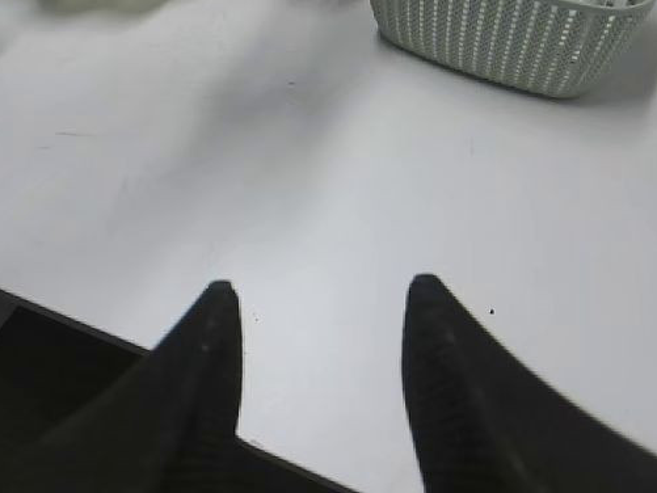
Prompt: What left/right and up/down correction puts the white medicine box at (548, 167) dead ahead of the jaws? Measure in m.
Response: White medicine box not found.

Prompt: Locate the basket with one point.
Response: (512, 12)

